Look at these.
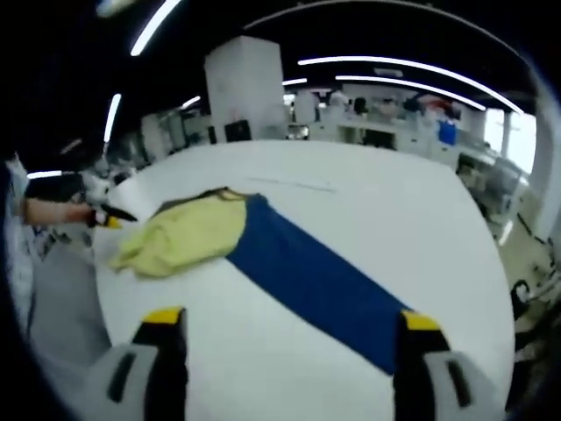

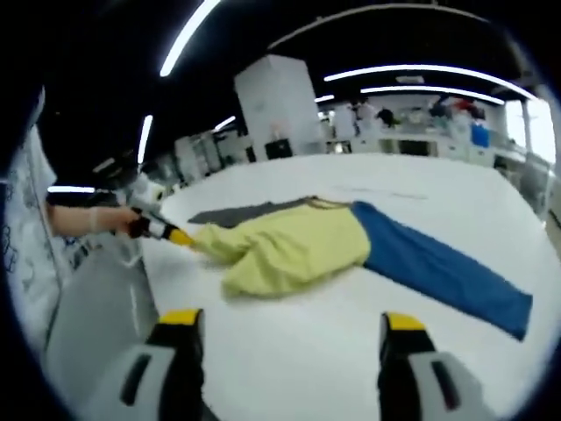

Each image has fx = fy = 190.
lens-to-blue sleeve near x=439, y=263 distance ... 21 centimetres.
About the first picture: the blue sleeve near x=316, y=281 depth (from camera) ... 25 centimetres.
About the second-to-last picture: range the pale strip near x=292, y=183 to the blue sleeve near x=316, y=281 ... 34 centimetres.
